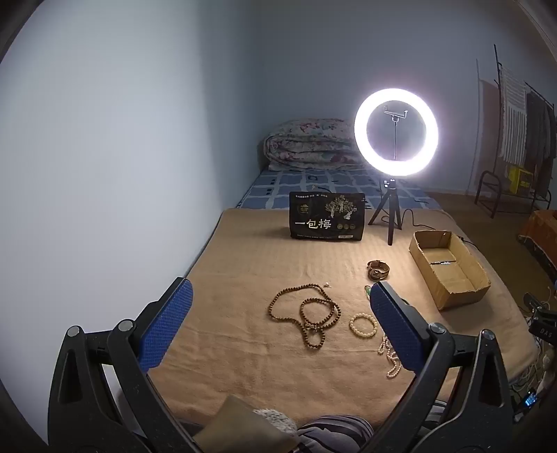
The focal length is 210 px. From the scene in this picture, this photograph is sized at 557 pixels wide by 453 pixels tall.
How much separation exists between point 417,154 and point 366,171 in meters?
0.874

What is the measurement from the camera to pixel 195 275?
548mm

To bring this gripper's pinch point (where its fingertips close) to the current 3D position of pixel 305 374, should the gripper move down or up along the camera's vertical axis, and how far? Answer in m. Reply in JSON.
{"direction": "down", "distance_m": 0.240}

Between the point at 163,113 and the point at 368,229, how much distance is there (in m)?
0.729

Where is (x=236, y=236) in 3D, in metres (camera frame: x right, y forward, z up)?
(-0.141, 0.712, -0.055)

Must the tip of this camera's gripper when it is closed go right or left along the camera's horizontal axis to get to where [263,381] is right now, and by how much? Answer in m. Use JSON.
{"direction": "left", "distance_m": 0.027}

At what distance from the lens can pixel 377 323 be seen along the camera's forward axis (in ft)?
1.246

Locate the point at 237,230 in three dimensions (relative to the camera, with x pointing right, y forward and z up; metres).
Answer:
(-0.143, 0.742, -0.039)

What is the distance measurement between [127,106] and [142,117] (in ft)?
0.186

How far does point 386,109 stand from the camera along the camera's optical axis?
49.1 cm

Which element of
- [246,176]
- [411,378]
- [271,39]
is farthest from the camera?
[271,39]

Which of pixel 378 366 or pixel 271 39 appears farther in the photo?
pixel 271 39

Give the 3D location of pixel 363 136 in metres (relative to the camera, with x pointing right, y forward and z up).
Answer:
(0.244, 0.547, 0.238)

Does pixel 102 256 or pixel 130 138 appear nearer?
pixel 102 256

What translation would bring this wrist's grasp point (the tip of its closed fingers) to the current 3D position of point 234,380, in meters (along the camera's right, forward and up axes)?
(-0.079, 0.169, -0.254)

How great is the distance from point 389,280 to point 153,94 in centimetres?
74.4

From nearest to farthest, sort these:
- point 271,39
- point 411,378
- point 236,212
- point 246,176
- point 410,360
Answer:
1. point 410,360
2. point 411,378
3. point 236,212
4. point 246,176
5. point 271,39

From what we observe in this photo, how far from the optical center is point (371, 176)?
1.255 metres

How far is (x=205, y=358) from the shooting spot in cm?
33.7

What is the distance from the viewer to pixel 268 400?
0.265 meters

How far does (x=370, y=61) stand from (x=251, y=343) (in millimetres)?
2028

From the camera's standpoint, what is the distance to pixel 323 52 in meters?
1.347

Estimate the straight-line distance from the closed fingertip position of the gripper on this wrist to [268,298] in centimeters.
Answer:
37.6

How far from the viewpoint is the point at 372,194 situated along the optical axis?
3.324ft

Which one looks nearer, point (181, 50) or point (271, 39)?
point (181, 50)

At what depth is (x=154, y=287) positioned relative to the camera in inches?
16.85

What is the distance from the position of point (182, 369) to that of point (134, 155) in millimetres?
443
